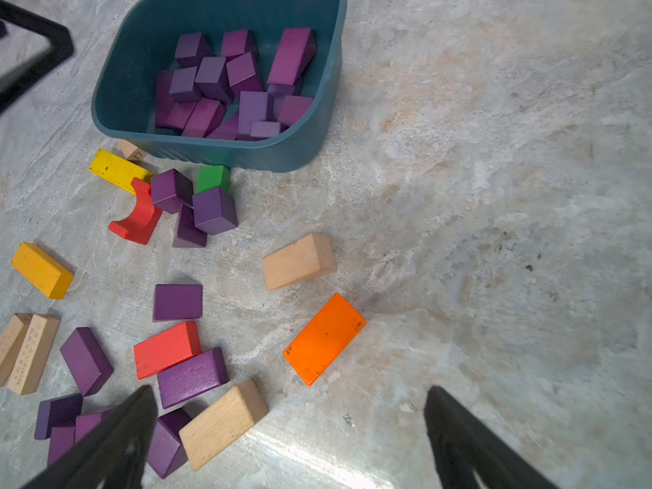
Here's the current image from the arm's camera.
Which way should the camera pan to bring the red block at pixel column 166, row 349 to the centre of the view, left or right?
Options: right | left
left
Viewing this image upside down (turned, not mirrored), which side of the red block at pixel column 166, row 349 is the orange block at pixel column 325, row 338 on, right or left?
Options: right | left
left
